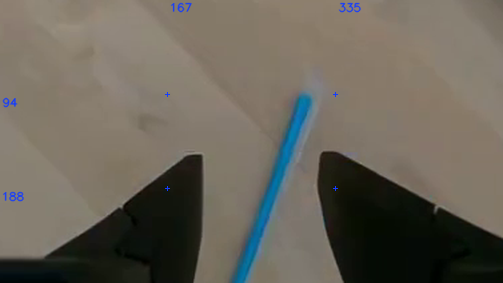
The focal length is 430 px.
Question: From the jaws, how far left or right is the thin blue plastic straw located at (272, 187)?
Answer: right by 18 millimeters

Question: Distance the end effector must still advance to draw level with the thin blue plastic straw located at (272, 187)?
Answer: 98 millimeters

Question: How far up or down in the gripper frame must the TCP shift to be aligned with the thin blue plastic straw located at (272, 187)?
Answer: down by 68 millimeters

